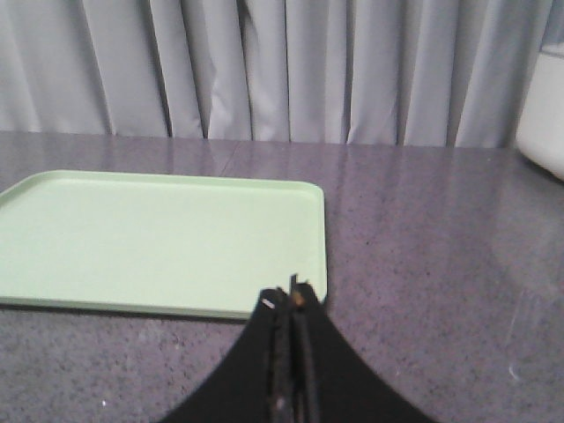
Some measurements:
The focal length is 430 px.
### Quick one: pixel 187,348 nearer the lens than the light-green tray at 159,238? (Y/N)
Y.

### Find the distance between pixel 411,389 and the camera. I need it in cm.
The camera is 27.6 cm from pixel 411,389.

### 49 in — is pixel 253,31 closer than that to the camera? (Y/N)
Y.

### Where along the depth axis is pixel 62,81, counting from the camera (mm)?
Pixel 62,81 sits about 771 mm away.

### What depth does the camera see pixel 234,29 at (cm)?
Roughly 72.5 cm.

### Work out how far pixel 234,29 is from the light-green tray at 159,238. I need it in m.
Around 0.432 m, point to point.

